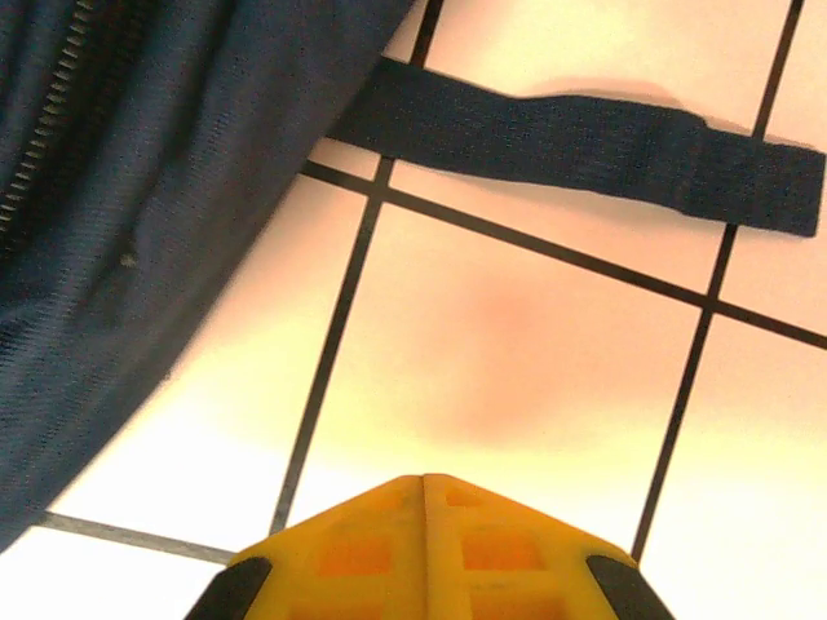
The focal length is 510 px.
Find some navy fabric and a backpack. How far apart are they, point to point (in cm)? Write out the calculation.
Navy fabric: at (624, 149), depth ≈ 13.7 cm
Backpack: at (162, 123), depth ≈ 10.0 cm
Difference across the image ≈ 10.7 cm
Depth difference = 13.7 − 10.0 = 3.7 cm
Distance = √(difference across the image² + depth difference²) = √(10.7² + 3.7²) = 11.3 cm
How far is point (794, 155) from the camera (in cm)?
14.6
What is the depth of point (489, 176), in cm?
13.4
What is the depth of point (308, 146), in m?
0.117
